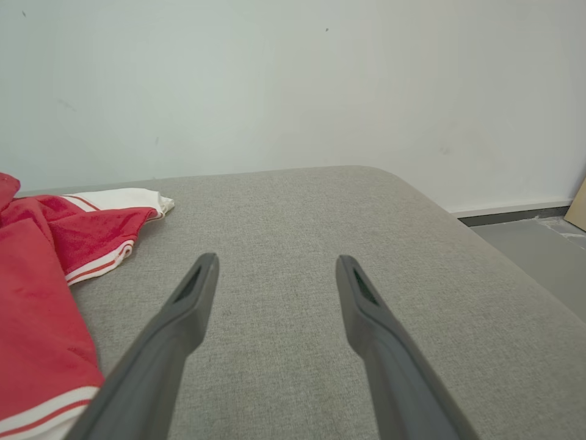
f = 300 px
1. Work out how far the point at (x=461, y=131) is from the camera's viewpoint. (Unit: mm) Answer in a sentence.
The point at (x=461, y=131) lies at roughly 807 millimetres from the camera.
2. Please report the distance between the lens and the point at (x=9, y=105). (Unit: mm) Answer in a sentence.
From the viewpoint of this photo, the point at (x=9, y=105) is 557 millimetres away.
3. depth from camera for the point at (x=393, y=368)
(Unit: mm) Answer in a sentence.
The distance between the lens and the point at (x=393, y=368) is 68 millimetres.
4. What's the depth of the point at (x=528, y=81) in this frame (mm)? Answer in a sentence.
The point at (x=528, y=81) sits 772 millimetres from the camera.
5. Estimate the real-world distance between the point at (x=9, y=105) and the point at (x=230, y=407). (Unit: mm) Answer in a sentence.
Taking depth into account, the point at (x=9, y=105) and the point at (x=230, y=407) are 742 millimetres apart.
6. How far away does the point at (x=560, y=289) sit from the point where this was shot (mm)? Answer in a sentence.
The depth of the point at (x=560, y=289) is 808 millimetres.
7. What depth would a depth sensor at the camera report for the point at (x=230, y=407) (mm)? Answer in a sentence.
Seen from the camera, the point at (x=230, y=407) lies at a depth of 171 millimetres.
